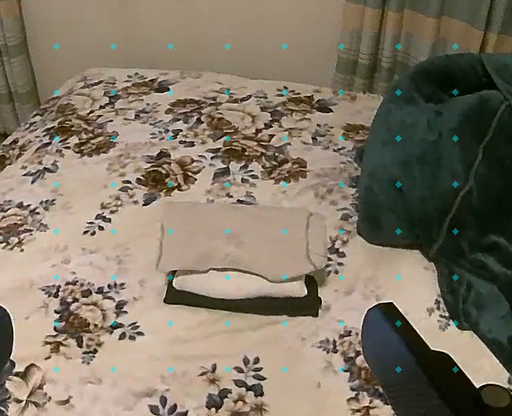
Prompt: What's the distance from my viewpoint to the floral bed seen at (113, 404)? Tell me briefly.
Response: Somewhere near 24.1 in.

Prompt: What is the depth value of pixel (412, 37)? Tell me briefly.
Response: That's 57.8 in.

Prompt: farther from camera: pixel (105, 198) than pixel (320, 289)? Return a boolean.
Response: true

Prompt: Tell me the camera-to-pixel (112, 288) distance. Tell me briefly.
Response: Around 31.1 in.

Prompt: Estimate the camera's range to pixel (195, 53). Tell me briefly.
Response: 68.3 in, roughly.

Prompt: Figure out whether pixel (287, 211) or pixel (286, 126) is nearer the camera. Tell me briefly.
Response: Pixel (287, 211) is closer.

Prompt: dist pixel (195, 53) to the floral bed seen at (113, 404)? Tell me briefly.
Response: Roughly 59.0 in in a straight line.

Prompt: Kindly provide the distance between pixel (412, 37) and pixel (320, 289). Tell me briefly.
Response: They're about 44.2 in apart.

